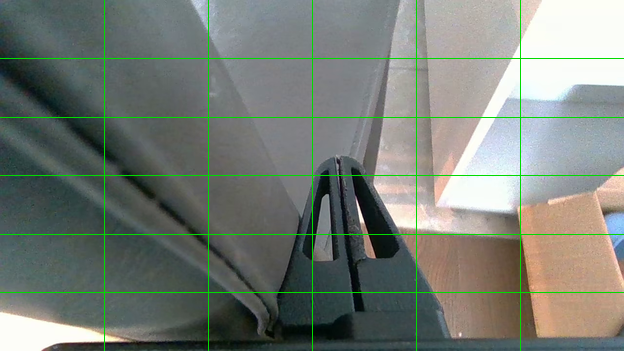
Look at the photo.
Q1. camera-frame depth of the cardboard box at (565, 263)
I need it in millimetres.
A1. 552 mm

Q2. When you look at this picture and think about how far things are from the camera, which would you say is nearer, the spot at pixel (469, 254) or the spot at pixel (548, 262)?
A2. The spot at pixel (548, 262)

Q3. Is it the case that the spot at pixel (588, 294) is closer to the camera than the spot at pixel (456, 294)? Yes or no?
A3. Yes

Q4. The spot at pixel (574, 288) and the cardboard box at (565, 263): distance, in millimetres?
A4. 44 mm

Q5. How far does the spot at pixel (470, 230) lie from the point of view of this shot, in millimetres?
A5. 750 mm

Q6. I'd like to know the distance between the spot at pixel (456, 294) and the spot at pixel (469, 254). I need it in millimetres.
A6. 101 mm

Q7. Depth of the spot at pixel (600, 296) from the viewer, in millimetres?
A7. 490 mm

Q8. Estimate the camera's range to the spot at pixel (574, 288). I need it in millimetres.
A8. 524 mm

